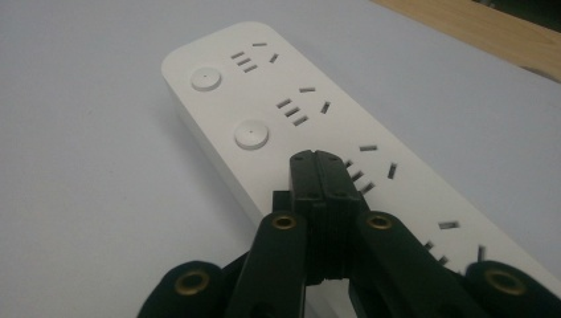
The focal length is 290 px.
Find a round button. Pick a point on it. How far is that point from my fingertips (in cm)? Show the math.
Where the fingertips would meet: at (302, 175), depth ≈ 11.2 cm
Round button: at (252, 130), depth ≈ 12.3 cm
Forward = object depth - fingertip depth = 12.3 - 11.2 = 1.1 cm
Right of the fingertips ≈ -2.1 cm
Down from the fingertips ≈ -1.9 cm
Straight-line distance = √(forward² + right² + down²) = √(1.1² + (-2.1)² + (-1.9)²) = 3.0 cm
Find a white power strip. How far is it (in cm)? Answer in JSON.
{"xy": [265, 109], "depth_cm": 13.1}
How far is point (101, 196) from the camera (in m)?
0.14
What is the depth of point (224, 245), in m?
0.13
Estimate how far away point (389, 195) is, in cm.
11.0
